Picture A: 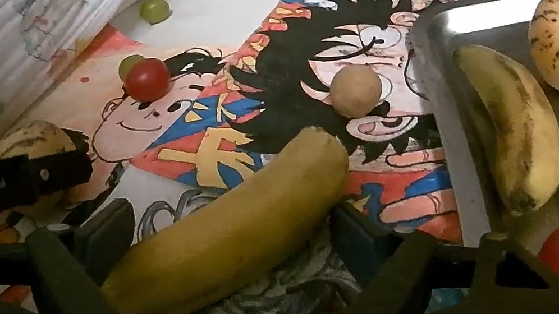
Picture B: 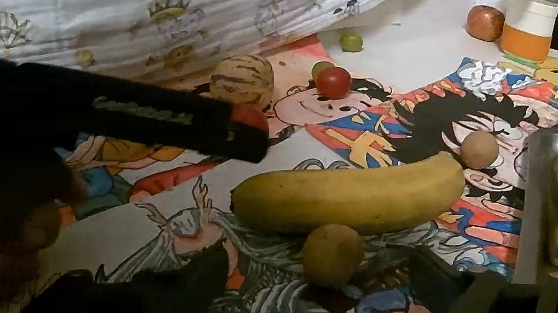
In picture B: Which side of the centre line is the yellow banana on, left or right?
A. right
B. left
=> A.
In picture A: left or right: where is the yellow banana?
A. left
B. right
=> B.
